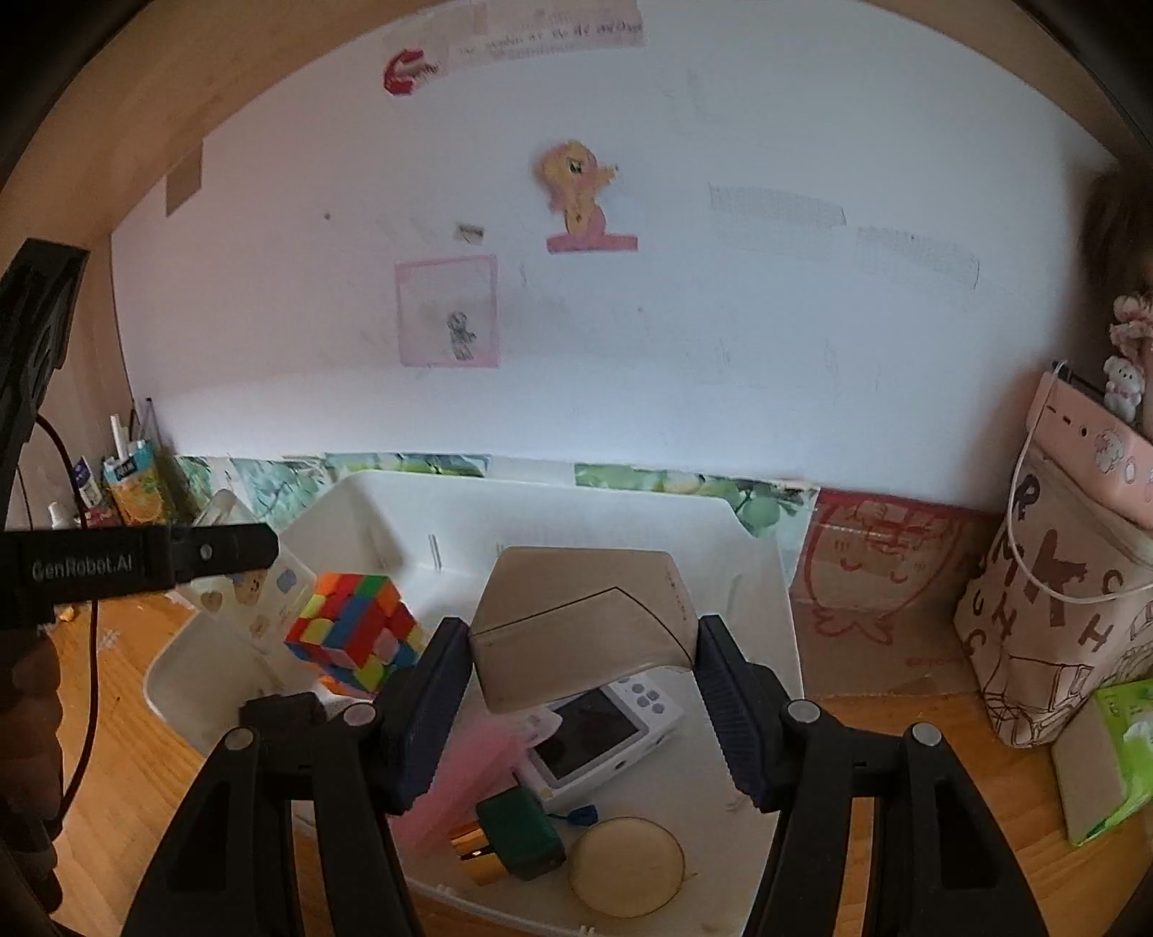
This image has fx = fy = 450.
Question: If you use the round wooden disc as a reference, is the puzzle cube seen at (354, 631) on the left or the right in the photo?
Answer: left

Question: Image-space vertical direction needed to move the pink case seen at (462, 772) onto the puzzle cube seen at (354, 631): up or down?
Answer: up

Question: In the photo, is the puzzle cube seen at (354, 631) further right or further left than the beige box seen at (588, 624)?
Answer: left

Question: Moving the beige box seen at (588, 624) so it sits at the small white handheld console: farther from the camera, or closer to the camera?
Answer: farther

Question: From the small white handheld console seen at (606, 729) to the green block seen at (523, 829): what is the 3D move in camera-relative left/right, up/down and forward/back? Use mm.
Answer: 36 left, 22 down and 57 back

